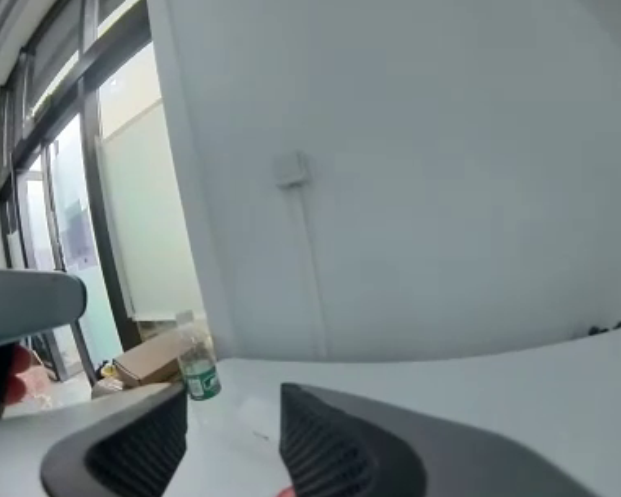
(1) point (x=44, y=294) further from lens than point (x=452, y=268)
(Y/N)
Solution: N
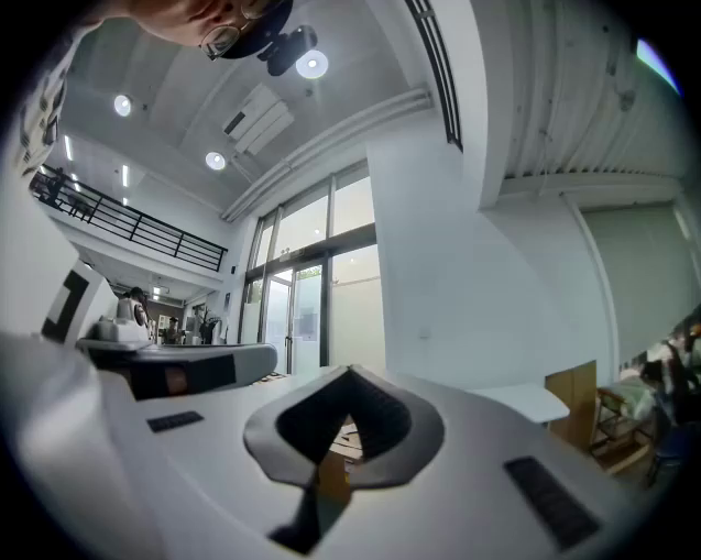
(2) point (x=447, y=182) further from lens than point (x=380, y=132)
(Y/N)
Solution: N
